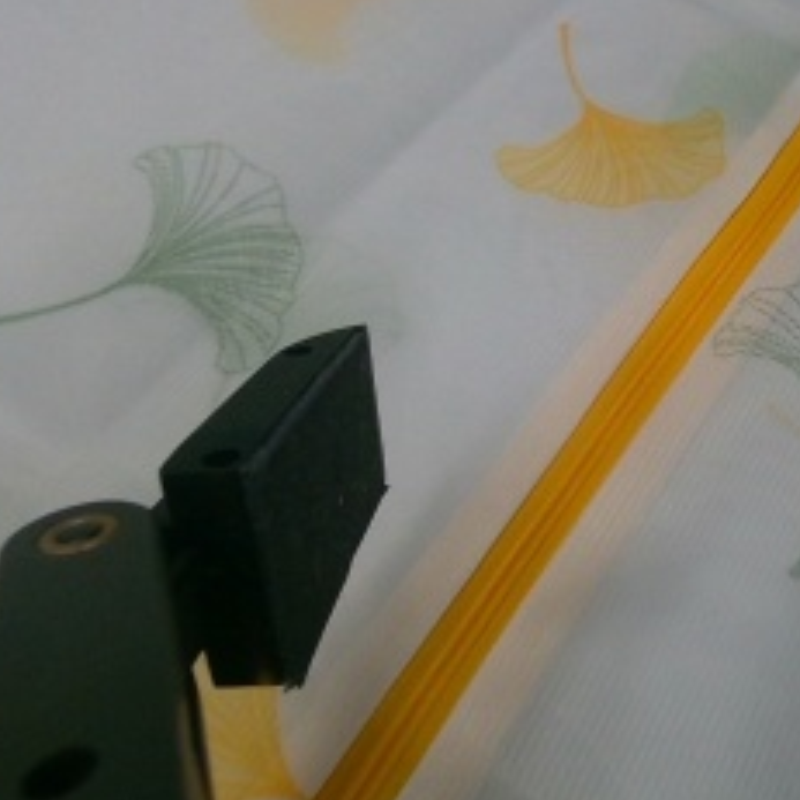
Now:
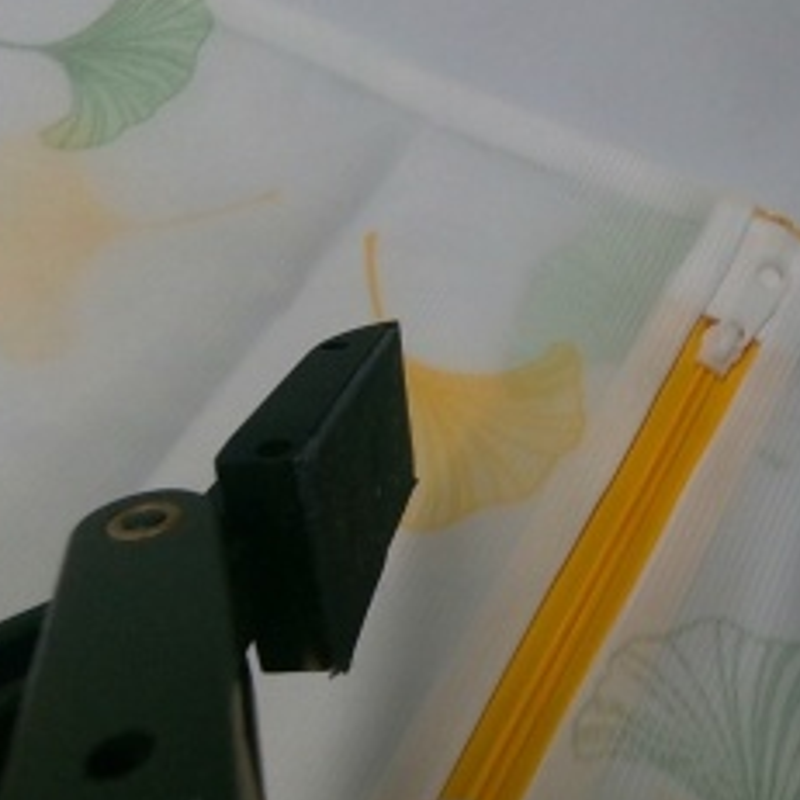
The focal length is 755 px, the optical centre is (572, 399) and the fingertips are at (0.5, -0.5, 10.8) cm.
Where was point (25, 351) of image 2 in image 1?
[308, 57]
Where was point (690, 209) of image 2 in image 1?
out of view
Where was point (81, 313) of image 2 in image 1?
[350, 38]
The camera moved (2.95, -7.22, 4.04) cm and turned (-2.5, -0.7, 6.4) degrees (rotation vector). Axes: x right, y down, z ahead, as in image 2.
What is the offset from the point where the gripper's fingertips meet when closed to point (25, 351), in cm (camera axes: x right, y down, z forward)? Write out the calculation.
In image 1: (308, 57)
Lens distortion: small
With the camera's turn undone = (308, 57) rotated by (2.5, 0.7, -6.4) degrees = (274, 50)
Disparity in y = 50 - 351 = -301 px
Pixels from centre = 50 - 399 = -349 px
Depth = (focal length * move down - pixels from centre * move ahead) / disparity = (755 * (-7.22) - (-349) * 4.04) / (-301) = (-5451.1 - (-1409.96)) / (-301) = -4041.14 / (-301) = 13.4 cm
Right of the camera = (x - centre x) * depth / focal length = (25 - 572) * 13.4 / 755 = -9.7 cm
Down from the camera = (y - centre y) * depth / focal length = (351 - 399) * 13.4 / 755 = -0.9 cm
Offset = (right, down, depth) - fingertips = (-9.7, -0.9, 13.4) - (0.5, -0.5, 10.8) = (-10.2, -0.4, 2.6) cm
Would closing now pinch that exact spot? no
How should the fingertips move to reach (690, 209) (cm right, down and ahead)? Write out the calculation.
In image 1: out of view, so can't triangulate
Depth: about 15.7 cm
Right of the camera = (x - centre x) * depth / focal length = (690 - 572) * 15.7 / 755 = 2.5 cm
Down from the camera = (y - centre y) * depth / focal length = (209 - 399) * 15.7 / 755 = -4.0 cm
Offset = (right, down, depth) - fingertips = (2.5, -4.0, 15.7) - (0.5, -0.5, 10.8) = (2.0, -3.5, 4.9) cm
Would closing now pinch that exact spot? no
